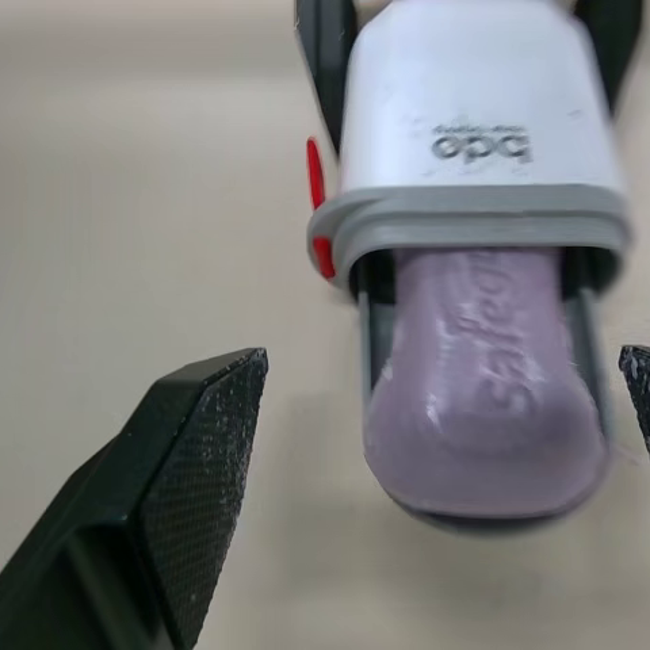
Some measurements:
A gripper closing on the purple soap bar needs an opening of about 3.7cm.
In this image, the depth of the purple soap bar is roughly 8.6cm.
